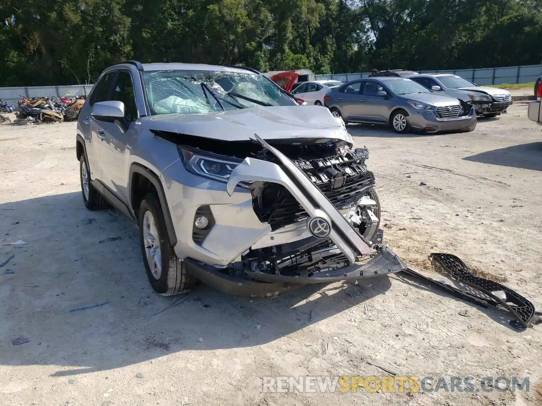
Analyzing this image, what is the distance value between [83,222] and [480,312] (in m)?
4.64

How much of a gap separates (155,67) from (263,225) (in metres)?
2.44

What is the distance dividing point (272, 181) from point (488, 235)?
3077 mm

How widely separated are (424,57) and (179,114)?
53.9 metres

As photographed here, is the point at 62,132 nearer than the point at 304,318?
No

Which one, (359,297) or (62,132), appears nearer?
(359,297)

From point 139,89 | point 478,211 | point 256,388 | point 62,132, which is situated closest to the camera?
point 256,388

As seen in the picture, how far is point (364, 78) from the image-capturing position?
542 inches

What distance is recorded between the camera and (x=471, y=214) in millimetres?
5556

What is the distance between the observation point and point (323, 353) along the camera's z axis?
3.01 metres

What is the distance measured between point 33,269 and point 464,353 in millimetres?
3873

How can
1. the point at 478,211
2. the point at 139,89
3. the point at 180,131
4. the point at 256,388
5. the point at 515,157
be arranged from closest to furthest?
the point at 256,388 < the point at 180,131 < the point at 139,89 < the point at 478,211 < the point at 515,157

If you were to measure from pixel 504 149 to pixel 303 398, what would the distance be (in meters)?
8.58

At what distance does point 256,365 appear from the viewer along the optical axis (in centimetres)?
291

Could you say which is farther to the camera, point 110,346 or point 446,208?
point 446,208

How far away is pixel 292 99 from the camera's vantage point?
499 centimetres

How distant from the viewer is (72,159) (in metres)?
10.4

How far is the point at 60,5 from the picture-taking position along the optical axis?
38.4 metres

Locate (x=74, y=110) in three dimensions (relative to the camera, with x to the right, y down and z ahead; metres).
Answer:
(-8.99, -4.21, 20.68)

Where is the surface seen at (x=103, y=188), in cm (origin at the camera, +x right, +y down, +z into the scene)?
(-188, -16, 507)

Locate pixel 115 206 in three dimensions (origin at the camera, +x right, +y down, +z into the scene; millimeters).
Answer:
(-1651, 40, 4796)

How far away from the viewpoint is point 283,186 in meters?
2.98

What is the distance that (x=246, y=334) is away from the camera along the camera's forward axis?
324 cm
